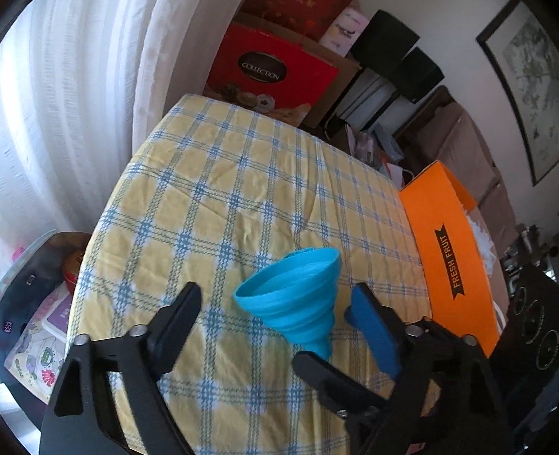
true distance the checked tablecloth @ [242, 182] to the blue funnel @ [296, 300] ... 11.7 cm
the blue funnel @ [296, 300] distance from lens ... 10.0 cm
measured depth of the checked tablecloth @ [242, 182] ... 18.3 cm
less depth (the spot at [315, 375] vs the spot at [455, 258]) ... the spot at [315, 375]
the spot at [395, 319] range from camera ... 7.8 cm
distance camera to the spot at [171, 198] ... 14.6 cm
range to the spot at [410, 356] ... 5.8 cm
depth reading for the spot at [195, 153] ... 17.5 cm
